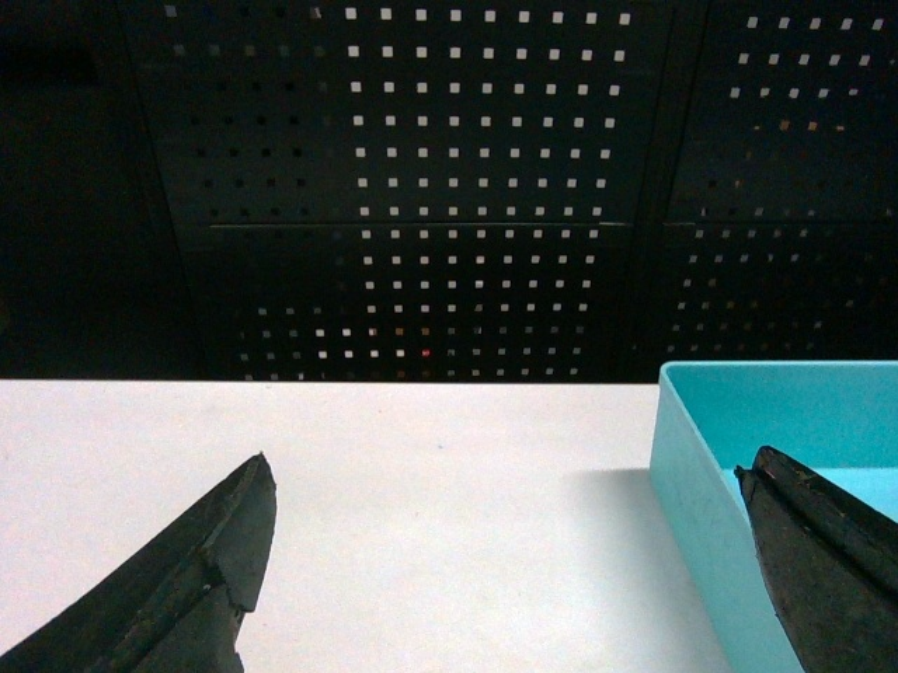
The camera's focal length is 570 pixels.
| the tub @ column 702, row 464 offset from the fingertips along pointing direction | 18.4 centimeters |
| lateral correction for the tub @ column 702, row 464 | right by 13.8 centimeters |
